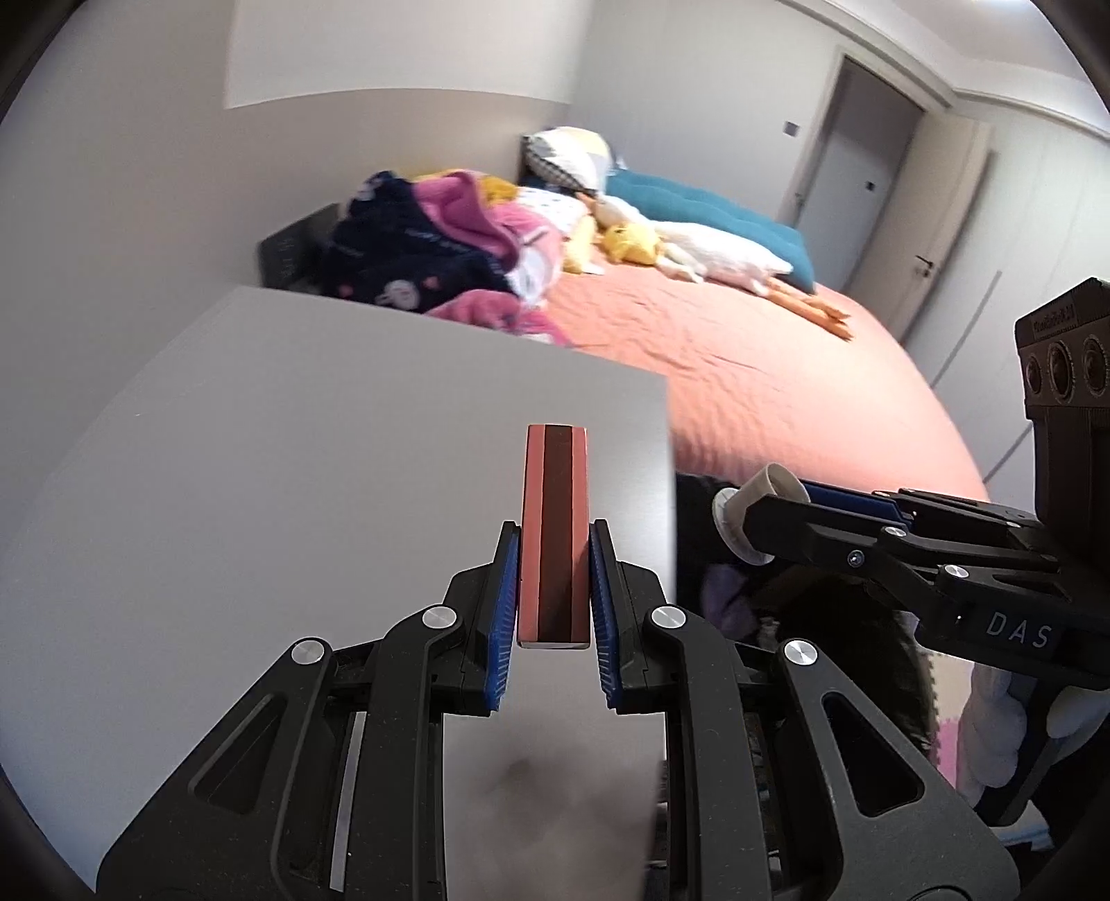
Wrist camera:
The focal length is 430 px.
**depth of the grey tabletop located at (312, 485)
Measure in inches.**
9.3 in.

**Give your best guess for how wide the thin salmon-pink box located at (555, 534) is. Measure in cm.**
1.8 cm.

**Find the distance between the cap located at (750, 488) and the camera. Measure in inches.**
5.2 in.

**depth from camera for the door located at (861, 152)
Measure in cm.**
249.2 cm.

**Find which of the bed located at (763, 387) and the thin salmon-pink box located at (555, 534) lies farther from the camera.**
The bed.

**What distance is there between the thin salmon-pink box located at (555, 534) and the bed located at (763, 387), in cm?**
101.4 cm.

